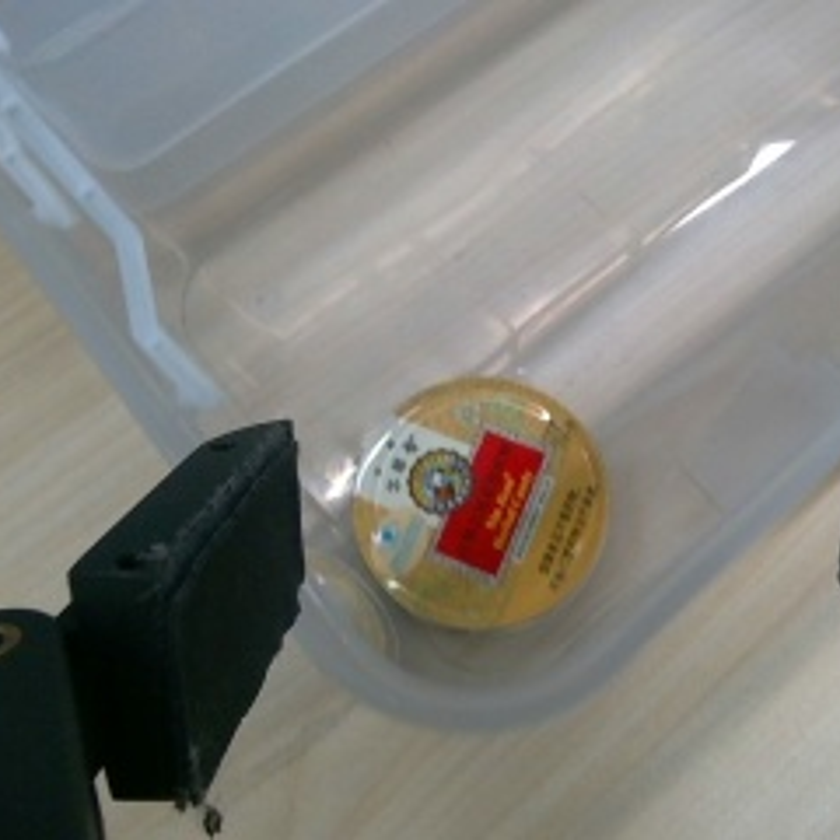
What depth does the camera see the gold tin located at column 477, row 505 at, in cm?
20.5 centimeters
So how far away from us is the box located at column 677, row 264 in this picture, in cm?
25.4 centimeters
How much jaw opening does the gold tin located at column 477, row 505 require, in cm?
6.8 centimeters
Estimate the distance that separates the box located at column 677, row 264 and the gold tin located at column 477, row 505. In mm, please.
111 millimeters
